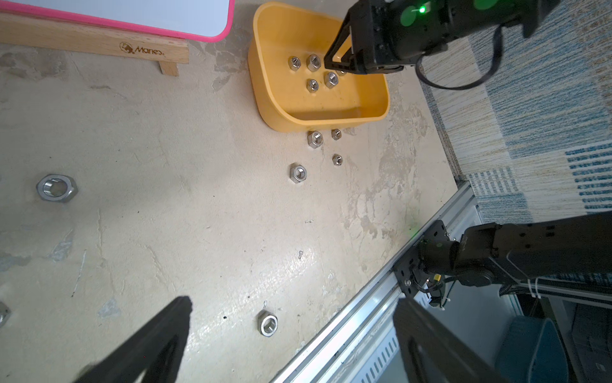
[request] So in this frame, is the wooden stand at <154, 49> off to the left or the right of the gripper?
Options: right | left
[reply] left
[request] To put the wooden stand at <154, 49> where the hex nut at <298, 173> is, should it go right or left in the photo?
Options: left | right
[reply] right
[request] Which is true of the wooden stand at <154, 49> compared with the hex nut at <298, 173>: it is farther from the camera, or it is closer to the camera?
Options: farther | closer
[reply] closer
